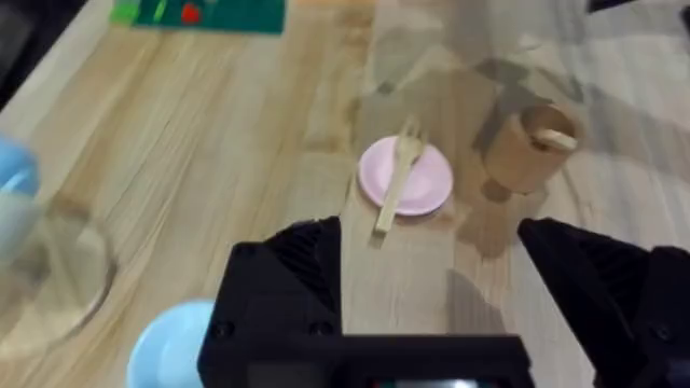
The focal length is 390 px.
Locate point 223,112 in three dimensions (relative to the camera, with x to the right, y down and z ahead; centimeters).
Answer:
(-11.0, -8.0, 36.6)

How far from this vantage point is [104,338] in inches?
10.38

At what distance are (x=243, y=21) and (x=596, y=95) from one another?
1.269ft

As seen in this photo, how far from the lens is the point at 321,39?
427mm

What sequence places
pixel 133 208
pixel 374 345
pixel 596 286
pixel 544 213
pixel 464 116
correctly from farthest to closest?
pixel 464 116 → pixel 544 213 → pixel 133 208 → pixel 596 286 → pixel 374 345

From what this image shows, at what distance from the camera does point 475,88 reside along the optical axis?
404mm

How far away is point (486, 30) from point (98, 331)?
1.560ft

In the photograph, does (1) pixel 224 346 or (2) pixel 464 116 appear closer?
(1) pixel 224 346

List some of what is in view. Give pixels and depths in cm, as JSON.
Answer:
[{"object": "plate", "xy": [424, 184], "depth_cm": 33.5}]

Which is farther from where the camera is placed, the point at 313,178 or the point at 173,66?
the point at 173,66

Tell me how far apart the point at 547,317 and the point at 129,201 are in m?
0.335

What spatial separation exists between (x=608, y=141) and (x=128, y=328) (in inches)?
17.50

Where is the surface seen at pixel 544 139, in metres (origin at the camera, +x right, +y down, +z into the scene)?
(0.164, -0.047, 0.317)

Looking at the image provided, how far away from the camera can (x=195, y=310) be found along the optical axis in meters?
0.266

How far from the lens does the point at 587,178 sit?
0.358m

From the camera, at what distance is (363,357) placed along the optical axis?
9.0 cm

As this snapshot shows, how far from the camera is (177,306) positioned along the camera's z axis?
0.265m

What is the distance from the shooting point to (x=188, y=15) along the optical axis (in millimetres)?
418
